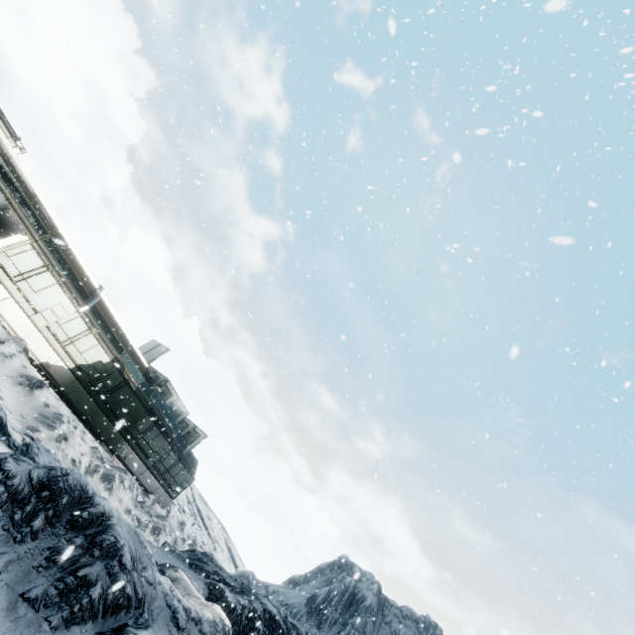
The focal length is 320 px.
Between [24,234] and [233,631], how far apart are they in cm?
1820

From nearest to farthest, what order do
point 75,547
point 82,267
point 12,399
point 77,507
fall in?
point 75,547, point 77,507, point 12,399, point 82,267

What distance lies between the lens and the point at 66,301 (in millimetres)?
15727

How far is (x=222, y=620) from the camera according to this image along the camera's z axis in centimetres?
669

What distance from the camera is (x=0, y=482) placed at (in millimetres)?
3760

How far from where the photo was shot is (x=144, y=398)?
65.2ft

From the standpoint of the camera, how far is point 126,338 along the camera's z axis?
20.7 metres

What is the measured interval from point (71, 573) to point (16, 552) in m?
0.66

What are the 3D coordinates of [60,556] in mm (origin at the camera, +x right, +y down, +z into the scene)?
(-3100, 2873, 3822)

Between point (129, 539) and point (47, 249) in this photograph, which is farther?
point (47, 249)

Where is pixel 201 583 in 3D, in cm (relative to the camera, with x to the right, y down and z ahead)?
(-446, 1029, 1226)

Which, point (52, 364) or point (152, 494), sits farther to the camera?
point (152, 494)

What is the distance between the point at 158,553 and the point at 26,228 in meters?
16.4

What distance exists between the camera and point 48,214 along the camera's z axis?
1673 cm

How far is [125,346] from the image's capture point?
2019 centimetres

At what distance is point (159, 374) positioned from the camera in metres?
22.9

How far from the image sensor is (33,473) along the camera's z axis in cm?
418

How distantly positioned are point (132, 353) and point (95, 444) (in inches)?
231

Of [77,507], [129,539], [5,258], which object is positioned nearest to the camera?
[77,507]

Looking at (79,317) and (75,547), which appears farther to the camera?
(79,317)

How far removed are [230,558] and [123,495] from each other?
39991 mm

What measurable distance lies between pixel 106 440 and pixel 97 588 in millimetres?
17611

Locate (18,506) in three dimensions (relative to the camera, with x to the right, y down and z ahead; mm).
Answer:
(-3587, 2266, 3807)
